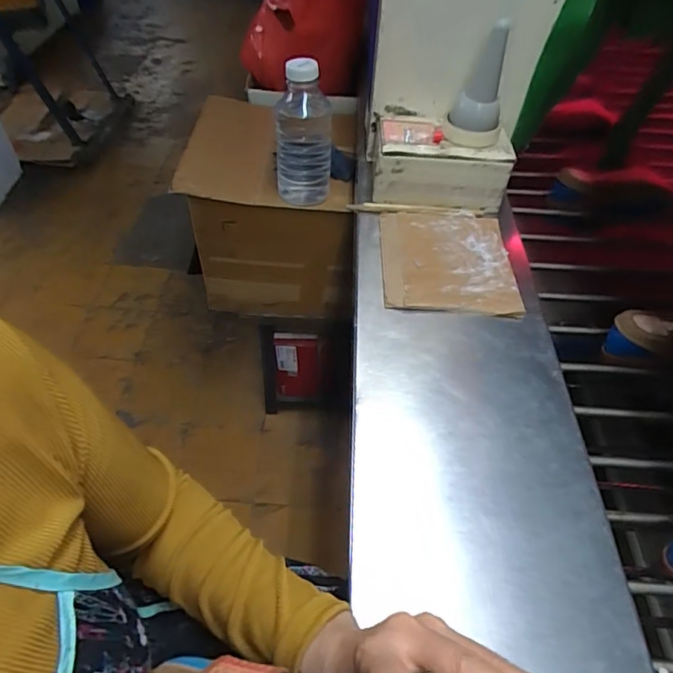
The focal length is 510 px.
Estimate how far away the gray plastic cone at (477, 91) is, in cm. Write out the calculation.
Edges: (497, 22), (484, 148)
Actual size: about 17.0 cm
Apparent size = sqrt((497 - 484)^2 + (148 - 22)^2) = 127 px
Depth = focal length * actual size / apparent size = 510 * 17.0 / 127 = 68.3 cm
